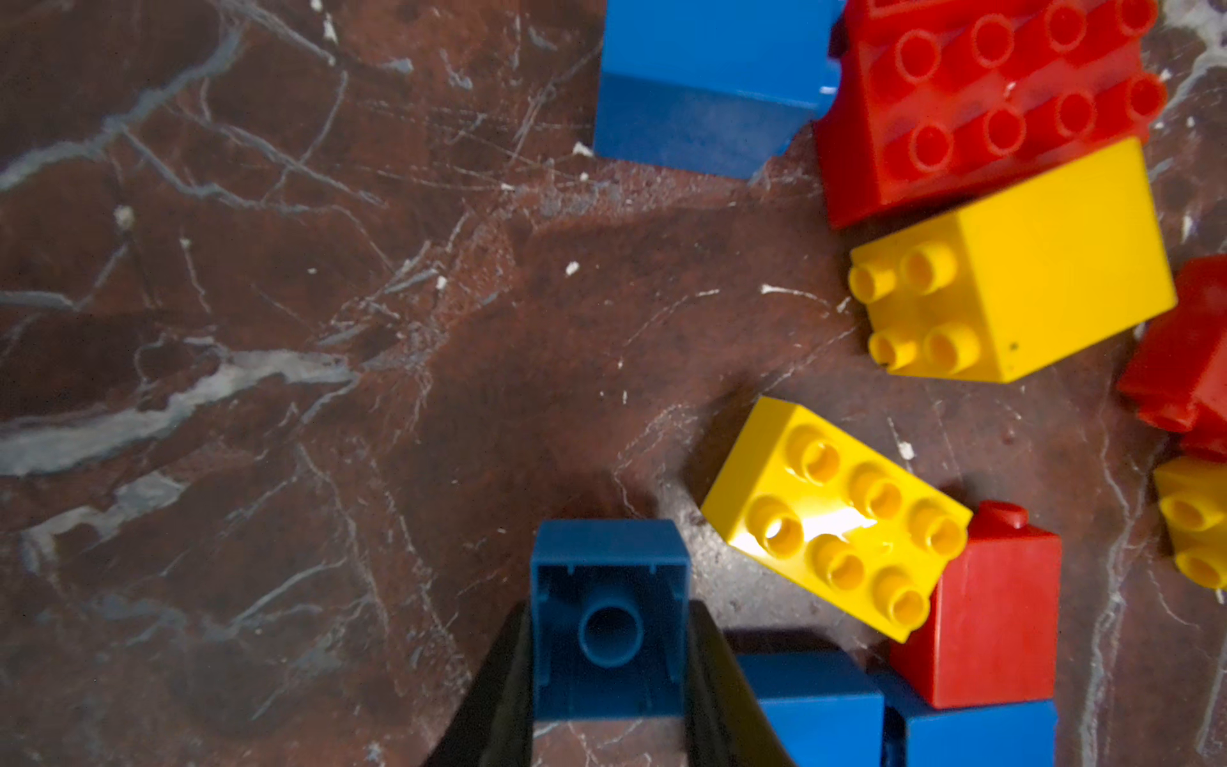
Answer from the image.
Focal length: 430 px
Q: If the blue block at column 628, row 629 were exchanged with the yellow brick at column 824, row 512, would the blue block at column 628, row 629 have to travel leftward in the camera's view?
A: no
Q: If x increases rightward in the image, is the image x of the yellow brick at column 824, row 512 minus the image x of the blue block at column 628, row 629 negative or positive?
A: positive
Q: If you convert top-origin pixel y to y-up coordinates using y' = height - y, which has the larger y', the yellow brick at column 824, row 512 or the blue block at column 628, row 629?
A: the yellow brick
